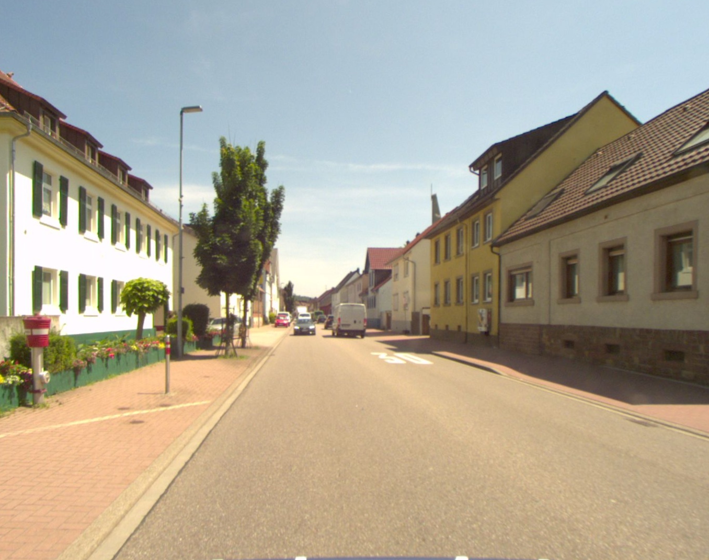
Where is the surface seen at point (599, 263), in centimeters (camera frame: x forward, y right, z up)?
(1475, 690, 38)

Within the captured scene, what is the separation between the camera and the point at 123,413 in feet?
23.5

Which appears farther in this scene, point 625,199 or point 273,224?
point 273,224

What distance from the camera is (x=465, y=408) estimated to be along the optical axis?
28.5 feet

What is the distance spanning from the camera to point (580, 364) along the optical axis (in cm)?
1543

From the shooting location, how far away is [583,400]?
10.1m

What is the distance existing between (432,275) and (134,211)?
19.0 meters

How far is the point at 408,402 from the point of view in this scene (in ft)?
29.4

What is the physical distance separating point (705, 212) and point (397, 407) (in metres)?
8.05

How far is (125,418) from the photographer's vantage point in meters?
6.86

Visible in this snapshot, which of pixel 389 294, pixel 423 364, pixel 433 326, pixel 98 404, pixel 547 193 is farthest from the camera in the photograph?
pixel 389 294

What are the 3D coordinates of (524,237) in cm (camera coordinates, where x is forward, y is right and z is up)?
(1877, 613, 148)

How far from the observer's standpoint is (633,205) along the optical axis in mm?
13321

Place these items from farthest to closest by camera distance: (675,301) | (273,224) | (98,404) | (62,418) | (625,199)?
(273,224) → (625,199) → (675,301) → (98,404) → (62,418)

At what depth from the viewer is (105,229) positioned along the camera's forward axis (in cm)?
2113

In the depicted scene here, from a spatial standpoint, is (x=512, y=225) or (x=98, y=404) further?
(x=512, y=225)

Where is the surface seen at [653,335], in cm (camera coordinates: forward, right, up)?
(1237, 709, -141)

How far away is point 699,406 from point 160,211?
30.2 m

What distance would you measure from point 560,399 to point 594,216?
6862mm

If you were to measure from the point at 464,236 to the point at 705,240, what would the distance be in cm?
1549

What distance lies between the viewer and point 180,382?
34.8 feet

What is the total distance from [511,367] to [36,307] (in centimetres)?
1571
